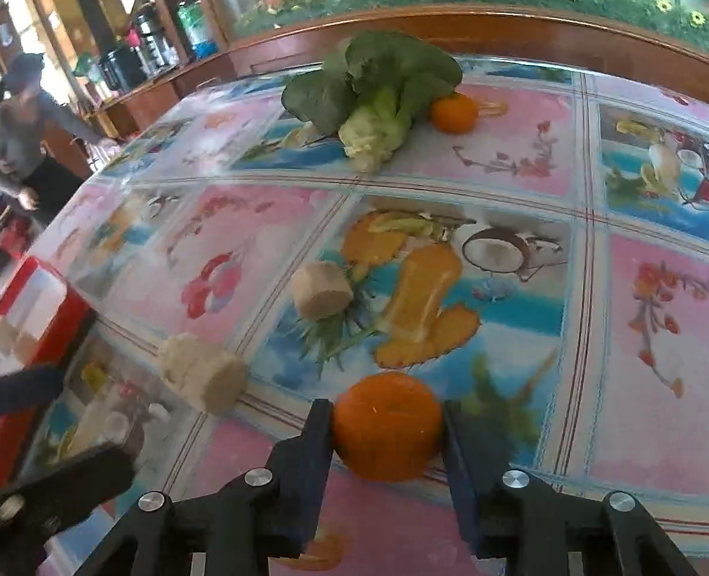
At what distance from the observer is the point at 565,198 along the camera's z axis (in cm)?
17.6

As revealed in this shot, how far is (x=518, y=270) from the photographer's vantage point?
6.06 inches

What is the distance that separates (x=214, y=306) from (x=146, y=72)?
171.8cm

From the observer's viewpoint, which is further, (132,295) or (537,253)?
(132,295)

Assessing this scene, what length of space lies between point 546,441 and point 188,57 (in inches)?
63.29

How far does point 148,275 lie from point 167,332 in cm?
6.5

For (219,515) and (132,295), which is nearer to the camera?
(219,515)

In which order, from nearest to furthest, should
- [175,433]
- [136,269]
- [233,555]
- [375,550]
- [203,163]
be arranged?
1. [233,555]
2. [375,550]
3. [175,433]
4. [136,269]
5. [203,163]

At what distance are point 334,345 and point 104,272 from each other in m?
0.22

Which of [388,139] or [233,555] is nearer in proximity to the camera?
[233,555]

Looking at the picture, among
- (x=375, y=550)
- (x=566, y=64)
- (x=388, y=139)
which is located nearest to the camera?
(x=375, y=550)

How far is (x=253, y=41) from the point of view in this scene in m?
1.03

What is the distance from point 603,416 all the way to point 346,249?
0.14m

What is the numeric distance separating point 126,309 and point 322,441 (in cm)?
18.5

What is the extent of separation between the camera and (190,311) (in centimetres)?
18.8

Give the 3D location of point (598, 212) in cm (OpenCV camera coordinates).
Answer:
(13.2, -4.4, 16.4)

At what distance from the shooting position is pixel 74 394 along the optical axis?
0.575 ft

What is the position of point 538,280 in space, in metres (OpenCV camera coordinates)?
(0.082, -0.005, 0.148)

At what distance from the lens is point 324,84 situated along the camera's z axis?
222 mm

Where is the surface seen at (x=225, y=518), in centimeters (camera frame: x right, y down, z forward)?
(-2.8, 4.7, 6.1)

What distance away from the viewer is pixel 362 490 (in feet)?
0.37

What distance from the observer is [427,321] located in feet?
0.49

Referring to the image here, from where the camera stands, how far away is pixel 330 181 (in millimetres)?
232
